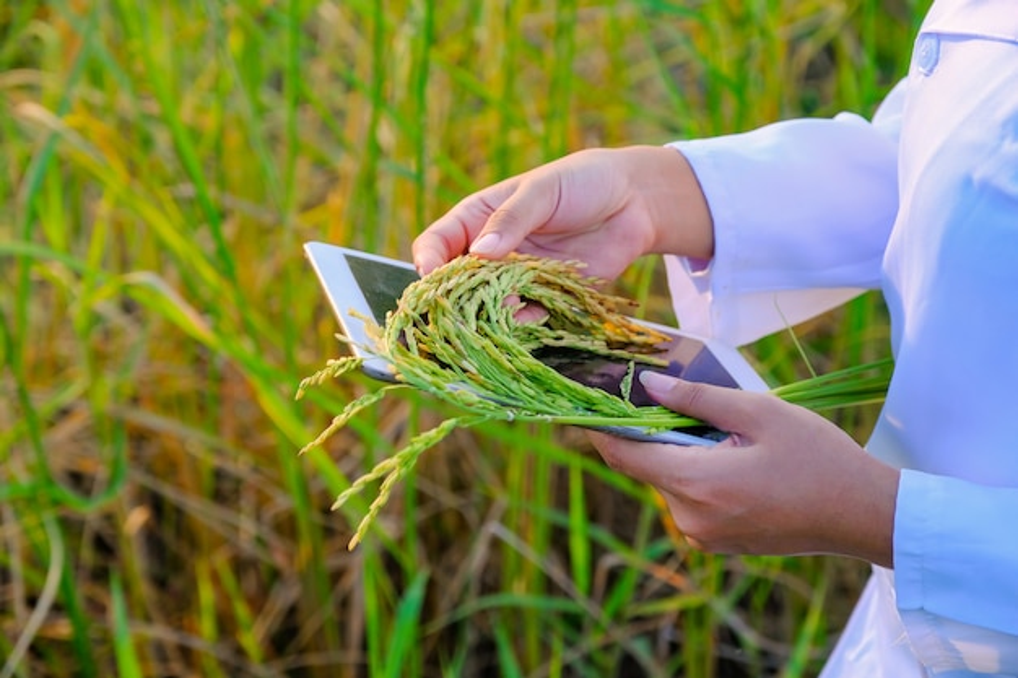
length the tablet please
(in meters) Roughly is fine.
=> Taking its longest dimension, the tablet measures about 0.23 m.
what depth is the bundle of rice stalks at
(in meters) Roughly is fine.
=> Looking through the camera, the bundle of rice stalks is about 0.93 m away.
What's the depth to the tablet, in meters? Roughly is fine.
=> The tablet has a depth from the camera of 1.04 m.
